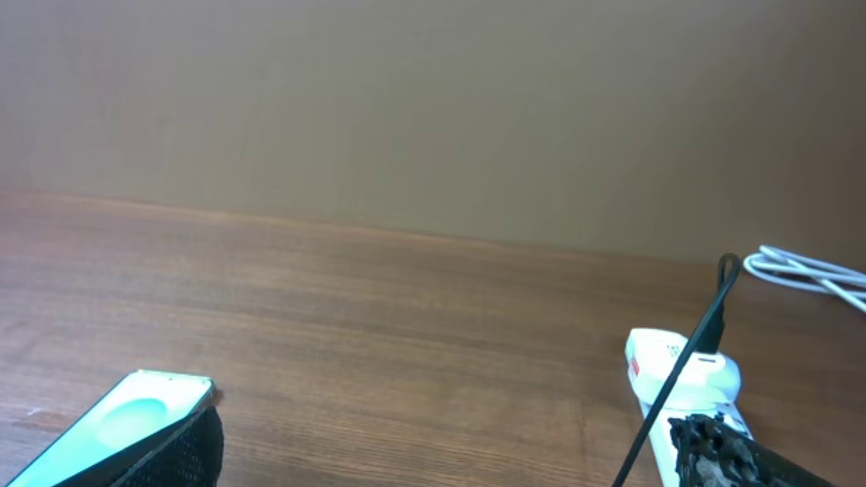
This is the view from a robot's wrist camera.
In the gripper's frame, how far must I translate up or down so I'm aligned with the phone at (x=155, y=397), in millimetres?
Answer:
153 mm down
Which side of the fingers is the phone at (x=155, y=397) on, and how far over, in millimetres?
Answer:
210 mm to the left
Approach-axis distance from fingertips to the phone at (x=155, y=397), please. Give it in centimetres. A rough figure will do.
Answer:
approximately 19 cm
